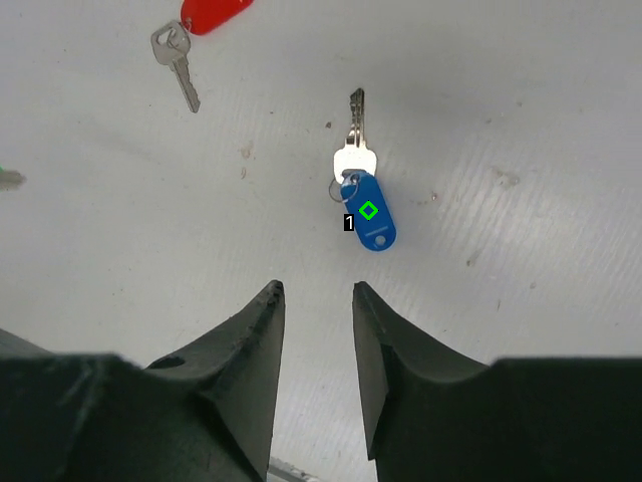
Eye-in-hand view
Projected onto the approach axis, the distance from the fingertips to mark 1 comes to 3.0 inches.
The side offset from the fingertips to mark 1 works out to 1.1 inches to the right.
